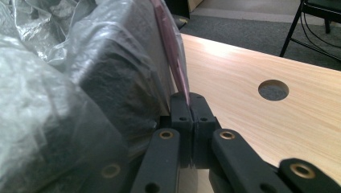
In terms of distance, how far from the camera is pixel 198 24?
1.706 meters

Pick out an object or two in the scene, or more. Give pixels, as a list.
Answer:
- pink strip (177, 68)

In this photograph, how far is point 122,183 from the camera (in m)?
0.051

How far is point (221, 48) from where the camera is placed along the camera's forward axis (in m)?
0.431

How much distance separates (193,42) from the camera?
0.481 m

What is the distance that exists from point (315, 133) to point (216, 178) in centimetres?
27.9

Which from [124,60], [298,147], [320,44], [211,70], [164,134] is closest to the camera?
[164,134]

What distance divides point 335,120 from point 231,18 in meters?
1.560

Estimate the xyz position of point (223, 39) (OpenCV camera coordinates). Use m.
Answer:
(0.445, -0.481, 1.467)

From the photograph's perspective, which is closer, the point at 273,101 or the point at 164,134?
the point at 164,134

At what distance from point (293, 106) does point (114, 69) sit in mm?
316

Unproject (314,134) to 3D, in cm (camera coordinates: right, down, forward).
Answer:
(21.6, 5.8, 26.1)

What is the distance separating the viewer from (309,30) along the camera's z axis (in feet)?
3.974

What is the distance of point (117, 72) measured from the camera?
92 mm

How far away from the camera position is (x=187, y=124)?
0.263 ft

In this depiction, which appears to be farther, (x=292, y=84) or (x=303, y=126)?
(x=292, y=84)

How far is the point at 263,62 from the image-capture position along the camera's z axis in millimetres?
369

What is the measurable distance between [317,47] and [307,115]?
3.811 feet
